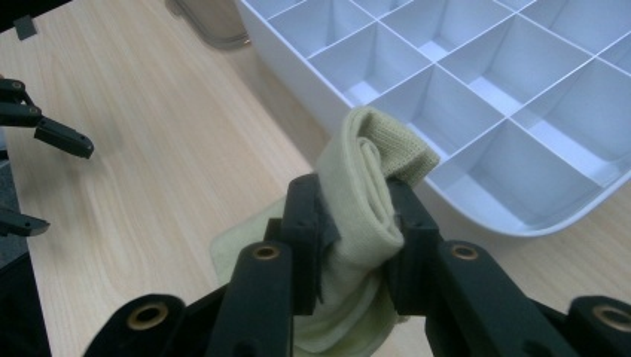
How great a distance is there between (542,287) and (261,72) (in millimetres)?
287

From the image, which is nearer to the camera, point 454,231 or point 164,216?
point 454,231

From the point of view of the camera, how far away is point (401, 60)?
0.251 meters

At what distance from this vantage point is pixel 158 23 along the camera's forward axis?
1.232 feet

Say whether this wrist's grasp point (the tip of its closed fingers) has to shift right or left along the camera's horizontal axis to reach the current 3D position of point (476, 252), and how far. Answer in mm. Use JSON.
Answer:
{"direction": "right", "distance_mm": 27}

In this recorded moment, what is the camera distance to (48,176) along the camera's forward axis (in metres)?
0.291

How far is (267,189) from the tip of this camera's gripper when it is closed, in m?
0.153

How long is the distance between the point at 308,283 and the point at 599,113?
25.4 centimetres

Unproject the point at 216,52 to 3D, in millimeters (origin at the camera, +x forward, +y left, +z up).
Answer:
(340, 103, 134)

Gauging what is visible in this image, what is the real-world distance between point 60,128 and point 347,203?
0.287 metres

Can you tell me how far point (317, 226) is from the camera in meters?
0.080

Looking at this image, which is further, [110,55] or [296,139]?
[110,55]

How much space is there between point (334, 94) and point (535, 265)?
17.0 centimetres

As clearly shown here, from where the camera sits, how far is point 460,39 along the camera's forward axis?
29.0 cm

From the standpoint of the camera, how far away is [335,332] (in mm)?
92

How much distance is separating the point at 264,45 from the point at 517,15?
0.194 m

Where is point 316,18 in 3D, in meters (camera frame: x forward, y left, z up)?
(0.294, -0.002, 0.147)

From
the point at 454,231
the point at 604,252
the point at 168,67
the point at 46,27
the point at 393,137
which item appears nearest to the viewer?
the point at 393,137

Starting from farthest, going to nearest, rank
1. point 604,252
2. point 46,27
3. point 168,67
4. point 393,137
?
point 46,27, point 168,67, point 604,252, point 393,137

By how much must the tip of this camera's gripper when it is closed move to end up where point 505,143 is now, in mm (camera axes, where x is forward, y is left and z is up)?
(91, -112, 31)

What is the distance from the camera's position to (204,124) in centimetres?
29.7

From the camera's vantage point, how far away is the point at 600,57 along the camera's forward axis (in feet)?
0.689

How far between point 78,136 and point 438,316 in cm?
30.5

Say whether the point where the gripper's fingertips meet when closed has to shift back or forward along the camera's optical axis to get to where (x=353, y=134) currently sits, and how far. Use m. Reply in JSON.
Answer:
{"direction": "back", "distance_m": 0.022}

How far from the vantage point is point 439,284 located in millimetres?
67

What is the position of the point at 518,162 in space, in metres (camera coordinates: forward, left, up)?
(0.202, -0.129, 0.011)

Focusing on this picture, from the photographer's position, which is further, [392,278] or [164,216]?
[164,216]
